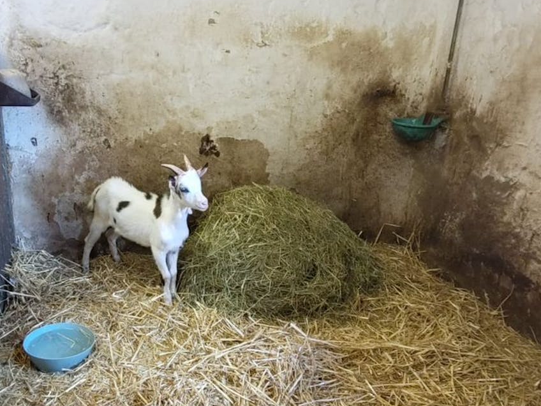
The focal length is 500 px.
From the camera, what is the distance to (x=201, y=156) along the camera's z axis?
3.39m

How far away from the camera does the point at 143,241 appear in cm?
296

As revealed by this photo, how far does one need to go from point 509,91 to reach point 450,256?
3.71 ft

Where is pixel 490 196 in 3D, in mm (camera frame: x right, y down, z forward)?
(1314, -38, 3162)

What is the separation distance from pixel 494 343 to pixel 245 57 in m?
2.23

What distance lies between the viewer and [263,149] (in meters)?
3.49

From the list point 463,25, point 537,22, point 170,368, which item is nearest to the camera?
point 170,368

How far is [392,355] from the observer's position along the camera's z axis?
267cm

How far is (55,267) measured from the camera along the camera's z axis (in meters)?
3.12

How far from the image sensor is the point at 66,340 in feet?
8.17

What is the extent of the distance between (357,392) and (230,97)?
6.42 ft

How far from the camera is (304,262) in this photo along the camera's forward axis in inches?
116

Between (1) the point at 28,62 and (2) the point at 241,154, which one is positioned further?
(2) the point at 241,154

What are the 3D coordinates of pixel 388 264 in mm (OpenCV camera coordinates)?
(806, 432, 3576)

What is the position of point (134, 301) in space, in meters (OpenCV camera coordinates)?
(-0.81, 0.59, 2.89)

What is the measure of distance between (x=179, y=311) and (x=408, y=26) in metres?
2.40

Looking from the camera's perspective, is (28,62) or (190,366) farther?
(28,62)

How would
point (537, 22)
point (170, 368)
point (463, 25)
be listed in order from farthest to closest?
point (463, 25)
point (537, 22)
point (170, 368)

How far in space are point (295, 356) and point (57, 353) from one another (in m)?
1.19

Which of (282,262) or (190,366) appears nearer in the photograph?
(190,366)

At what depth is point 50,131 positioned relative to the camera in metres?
3.02

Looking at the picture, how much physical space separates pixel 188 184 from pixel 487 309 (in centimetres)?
199

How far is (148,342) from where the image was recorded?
2552 millimetres
